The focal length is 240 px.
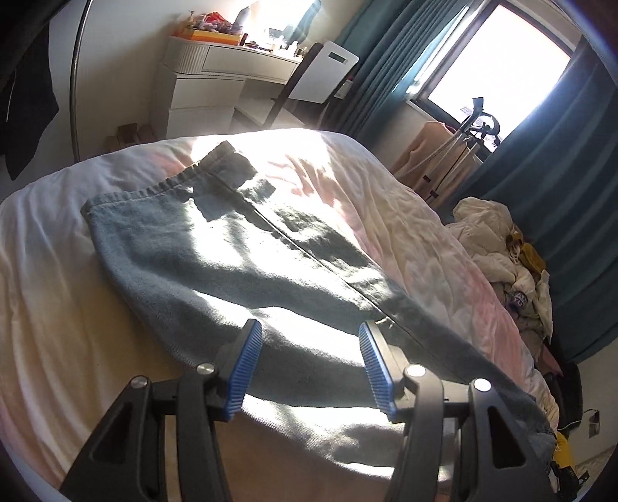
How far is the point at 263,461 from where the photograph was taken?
0.435 feet

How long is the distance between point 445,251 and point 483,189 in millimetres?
1040

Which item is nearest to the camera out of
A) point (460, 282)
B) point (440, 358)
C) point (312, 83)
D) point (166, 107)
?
point (440, 358)

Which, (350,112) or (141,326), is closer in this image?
(141,326)

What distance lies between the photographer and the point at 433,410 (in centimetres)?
5.5

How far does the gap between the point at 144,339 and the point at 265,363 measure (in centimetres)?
10.0

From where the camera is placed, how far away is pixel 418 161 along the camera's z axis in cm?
121.7

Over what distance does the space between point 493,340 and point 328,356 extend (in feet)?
1.367

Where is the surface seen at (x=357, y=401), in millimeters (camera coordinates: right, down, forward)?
(46, 130, 195)

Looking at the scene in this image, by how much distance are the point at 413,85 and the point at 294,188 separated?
1.503m

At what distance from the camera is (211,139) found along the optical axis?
0.324 m

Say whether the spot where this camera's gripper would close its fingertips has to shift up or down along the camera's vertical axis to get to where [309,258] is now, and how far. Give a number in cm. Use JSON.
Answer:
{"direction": "up", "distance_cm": 4.0}

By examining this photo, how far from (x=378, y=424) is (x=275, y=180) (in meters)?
0.327

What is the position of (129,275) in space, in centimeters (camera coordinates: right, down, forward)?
(-13.8, 0.9, 14.5)

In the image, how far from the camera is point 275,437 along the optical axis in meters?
0.143

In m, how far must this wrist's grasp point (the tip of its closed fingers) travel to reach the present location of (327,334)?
0.092

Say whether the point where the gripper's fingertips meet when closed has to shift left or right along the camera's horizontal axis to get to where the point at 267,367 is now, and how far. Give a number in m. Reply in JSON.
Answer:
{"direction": "left", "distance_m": 0.032}

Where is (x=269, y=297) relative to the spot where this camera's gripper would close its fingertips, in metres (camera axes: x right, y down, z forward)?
(-0.035, -0.005, 0.080)

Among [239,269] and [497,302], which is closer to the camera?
[239,269]

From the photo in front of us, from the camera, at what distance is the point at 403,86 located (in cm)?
111.6

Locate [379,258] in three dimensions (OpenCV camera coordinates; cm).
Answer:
(11.1, -0.8, 36.2)

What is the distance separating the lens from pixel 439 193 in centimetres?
121.1

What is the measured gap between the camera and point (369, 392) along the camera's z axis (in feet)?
0.669

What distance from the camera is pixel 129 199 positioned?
18.1cm

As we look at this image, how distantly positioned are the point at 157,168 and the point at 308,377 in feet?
0.955

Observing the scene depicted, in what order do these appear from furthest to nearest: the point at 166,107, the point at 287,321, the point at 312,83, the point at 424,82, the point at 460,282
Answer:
the point at 424,82, the point at 312,83, the point at 166,107, the point at 460,282, the point at 287,321

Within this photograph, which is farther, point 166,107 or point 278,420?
point 166,107
